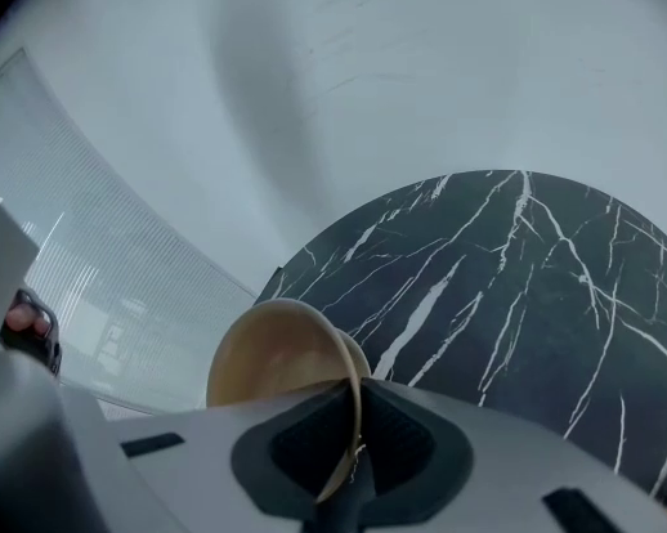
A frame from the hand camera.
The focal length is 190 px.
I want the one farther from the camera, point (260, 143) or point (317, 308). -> Point (260, 143) is more distant.
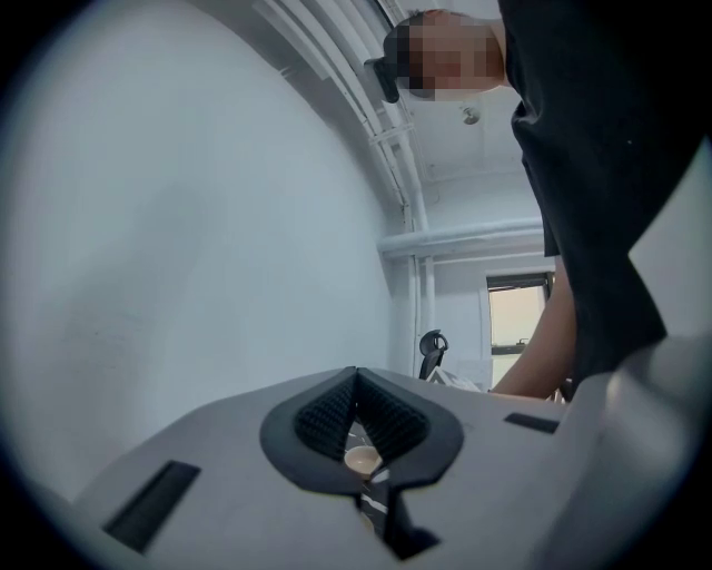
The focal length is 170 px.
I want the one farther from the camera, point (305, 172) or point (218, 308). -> Point (305, 172) is more distant.
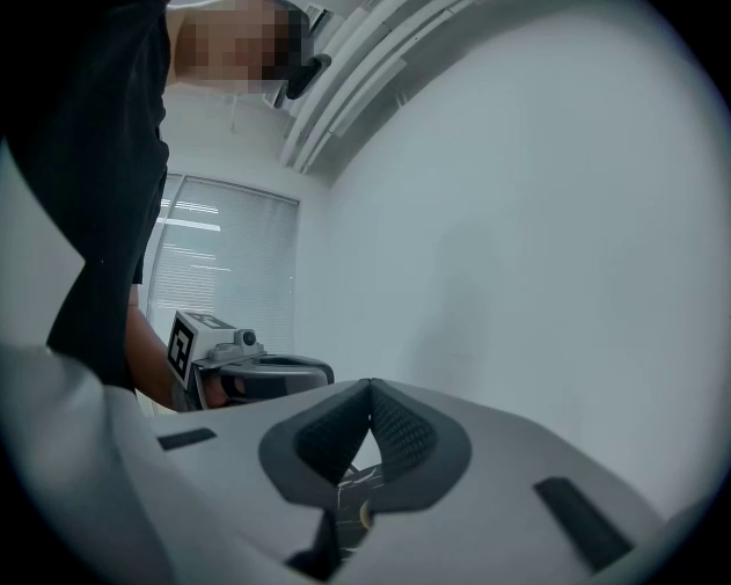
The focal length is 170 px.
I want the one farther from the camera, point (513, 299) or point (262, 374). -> Point (513, 299) is more distant.
